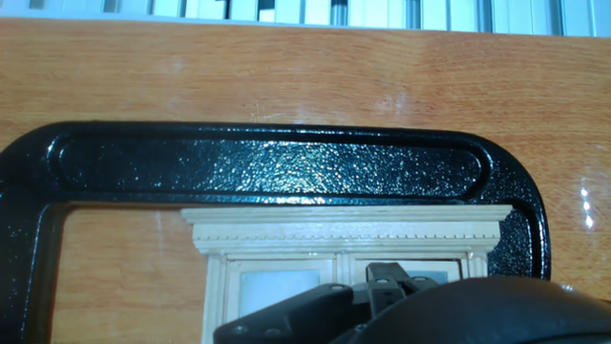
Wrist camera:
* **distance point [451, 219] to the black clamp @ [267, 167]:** 4 inches
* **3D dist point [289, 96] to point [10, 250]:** 7 inches
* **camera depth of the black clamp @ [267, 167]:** 9 inches
